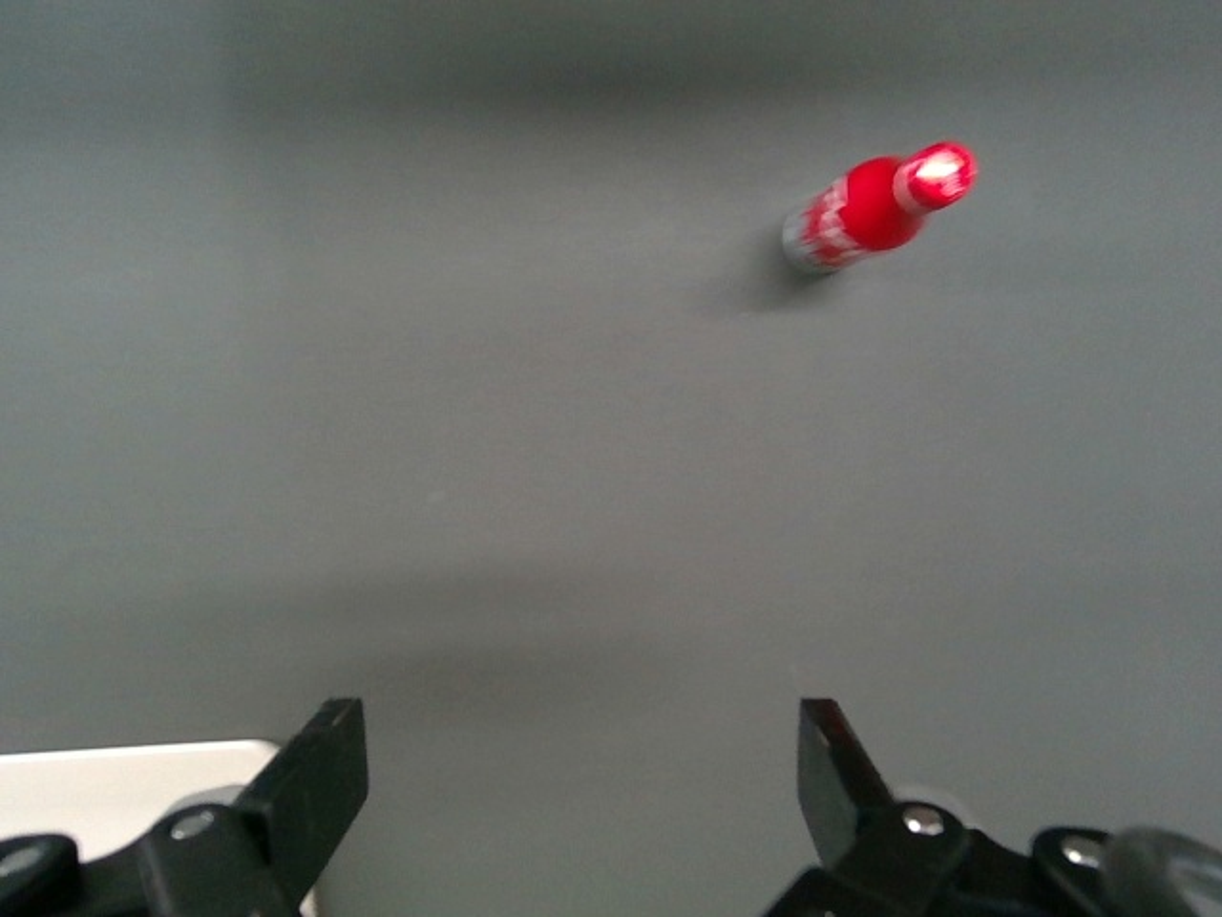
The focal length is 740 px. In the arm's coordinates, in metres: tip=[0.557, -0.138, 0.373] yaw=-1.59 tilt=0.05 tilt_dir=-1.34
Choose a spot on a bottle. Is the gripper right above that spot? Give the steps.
Bottle: at (881, 207)
Where the gripper would land: (583, 473)
Gap right in the image: about 0.165 m
Gap up in the image: about 0.156 m
Image right, in the arm's axes = (cos(yaw), sin(yaw)) = (cos(-1.59), sin(-1.59)) = (-0.019, -1.000)
Image up, in the arm's axes = (-sin(yaw), cos(yaw)) = (1.000, -0.019)
Move = gap right * image right + gap up * image up = 0.165 * (-0.019, -1.000) + 0.156 * (1.000, -0.019) = (0.153, -0.168) m
Goal = tip + move = (0.557, -0.138) + (0.153, -0.168) = (0.710, -0.306) m
Distance to move = sqrt(0.153^2 + (-0.168)^2) = 0.227 m
Lined up (within 0.02 m)? 0.227 >= 0.02, so no
